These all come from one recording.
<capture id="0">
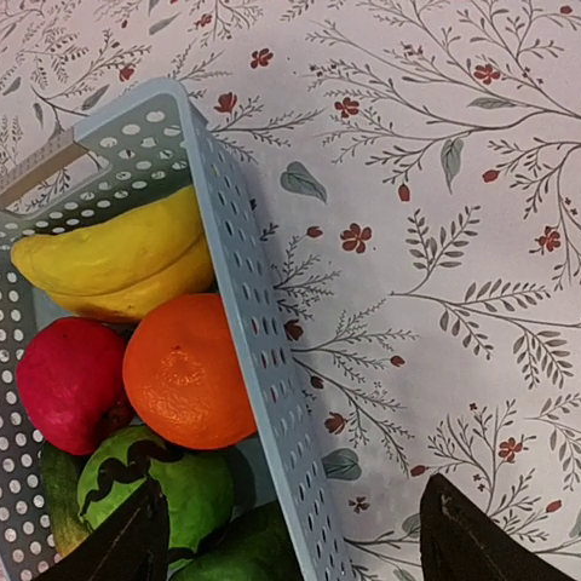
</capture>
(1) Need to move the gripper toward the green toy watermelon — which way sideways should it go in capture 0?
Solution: left
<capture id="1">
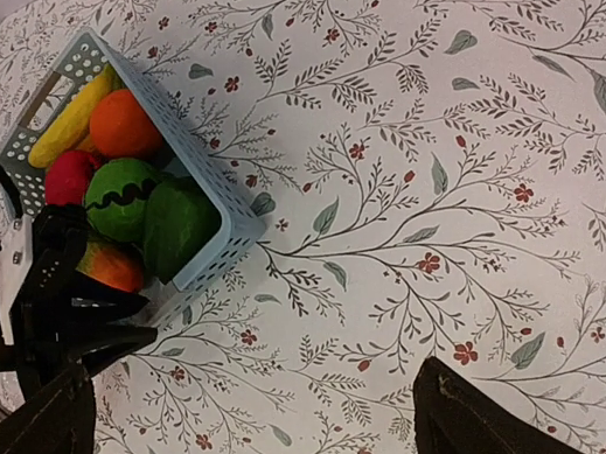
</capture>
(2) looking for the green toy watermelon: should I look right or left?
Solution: left
